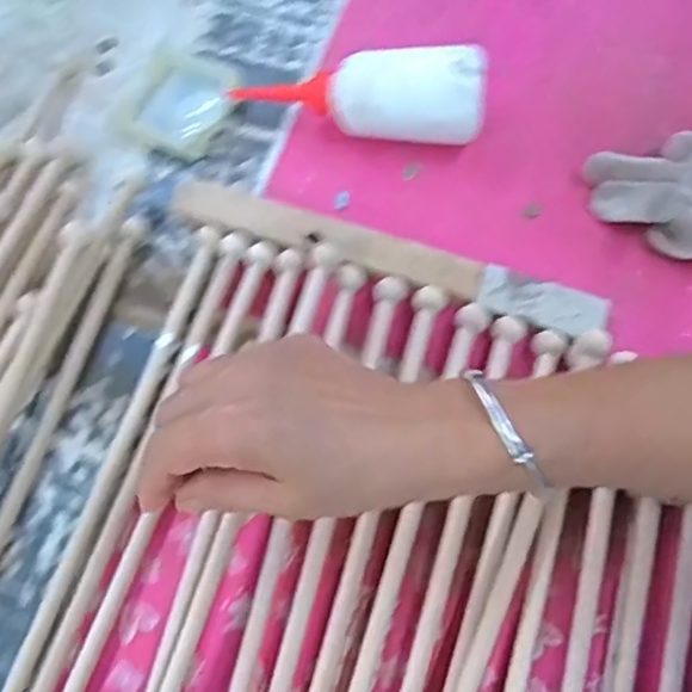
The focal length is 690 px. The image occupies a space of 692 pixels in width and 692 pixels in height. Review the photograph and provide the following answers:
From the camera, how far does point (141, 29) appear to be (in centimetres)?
54.9

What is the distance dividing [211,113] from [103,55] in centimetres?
11.1

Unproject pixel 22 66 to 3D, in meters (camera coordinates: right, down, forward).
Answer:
(-0.246, -0.212, 0.527)

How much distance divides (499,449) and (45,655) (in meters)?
0.29

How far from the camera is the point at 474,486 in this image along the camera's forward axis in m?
0.29

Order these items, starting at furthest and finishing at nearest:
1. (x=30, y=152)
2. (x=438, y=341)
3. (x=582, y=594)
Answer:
(x=30, y=152) > (x=438, y=341) > (x=582, y=594)

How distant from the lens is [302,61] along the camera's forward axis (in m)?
0.53

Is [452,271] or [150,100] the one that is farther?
[150,100]

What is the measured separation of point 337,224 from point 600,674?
305mm

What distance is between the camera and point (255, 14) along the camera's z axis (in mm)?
551

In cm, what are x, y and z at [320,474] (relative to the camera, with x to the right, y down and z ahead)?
(-1.0, 5.2, 28.3)

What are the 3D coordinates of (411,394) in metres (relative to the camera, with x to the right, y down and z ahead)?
(0.029, 0.021, 0.306)

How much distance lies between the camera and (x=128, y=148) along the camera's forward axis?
0.51 metres

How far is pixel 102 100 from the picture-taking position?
522 mm

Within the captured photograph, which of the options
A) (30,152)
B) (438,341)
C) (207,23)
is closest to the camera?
(438,341)

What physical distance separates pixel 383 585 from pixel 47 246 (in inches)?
12.02

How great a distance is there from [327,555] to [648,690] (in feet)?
0.60

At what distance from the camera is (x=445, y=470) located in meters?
0.29

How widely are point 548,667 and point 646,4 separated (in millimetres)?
474

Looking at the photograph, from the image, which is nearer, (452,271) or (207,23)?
(452,271)

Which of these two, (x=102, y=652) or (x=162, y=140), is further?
(x=162, y=140)

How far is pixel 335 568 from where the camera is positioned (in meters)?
0.40

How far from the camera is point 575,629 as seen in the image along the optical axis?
38.0 centimetres
